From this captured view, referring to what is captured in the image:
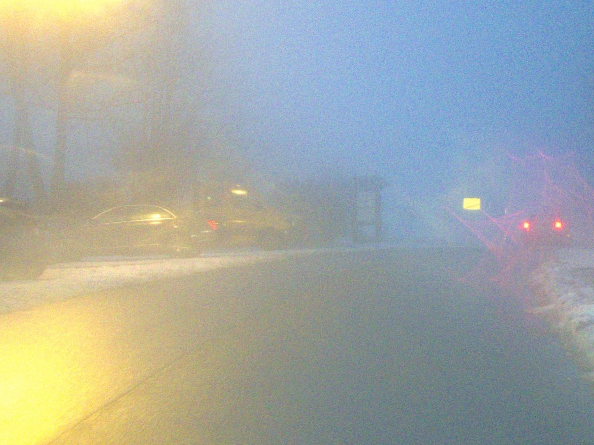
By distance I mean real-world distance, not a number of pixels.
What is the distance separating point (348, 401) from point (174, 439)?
6.48 feet

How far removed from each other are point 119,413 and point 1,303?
9.53 metres

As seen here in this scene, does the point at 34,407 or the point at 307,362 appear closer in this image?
the point at 34,407

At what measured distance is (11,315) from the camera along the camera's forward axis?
18.6 meters

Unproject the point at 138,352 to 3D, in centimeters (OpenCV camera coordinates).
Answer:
(-144, 118, 1395)

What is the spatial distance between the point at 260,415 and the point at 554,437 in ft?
6.73

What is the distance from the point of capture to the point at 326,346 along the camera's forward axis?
14.8 metres

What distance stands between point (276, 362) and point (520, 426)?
13.6ft

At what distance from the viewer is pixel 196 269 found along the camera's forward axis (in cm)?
3000

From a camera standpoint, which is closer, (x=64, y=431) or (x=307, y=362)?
(x=64, y=431)

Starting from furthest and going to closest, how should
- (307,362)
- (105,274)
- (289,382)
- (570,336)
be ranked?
(105,274) > (570,336) > (307,362) > (289,382)

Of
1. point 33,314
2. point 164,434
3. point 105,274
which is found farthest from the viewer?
point 105,274

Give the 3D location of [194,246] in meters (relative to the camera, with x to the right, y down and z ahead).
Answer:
(-2.62, 0.60, 38.85)

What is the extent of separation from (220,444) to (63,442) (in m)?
0.94

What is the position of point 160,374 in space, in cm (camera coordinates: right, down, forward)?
(-111, 123, 1249)

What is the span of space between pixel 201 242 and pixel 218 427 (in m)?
29.0

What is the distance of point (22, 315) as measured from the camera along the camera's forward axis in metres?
19.0

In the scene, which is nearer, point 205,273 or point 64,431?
point 64,431

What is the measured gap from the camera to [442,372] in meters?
12.9

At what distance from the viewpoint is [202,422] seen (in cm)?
1000

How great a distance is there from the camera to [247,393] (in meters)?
11.5

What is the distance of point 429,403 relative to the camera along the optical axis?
10955mm

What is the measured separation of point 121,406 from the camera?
34.7 feet
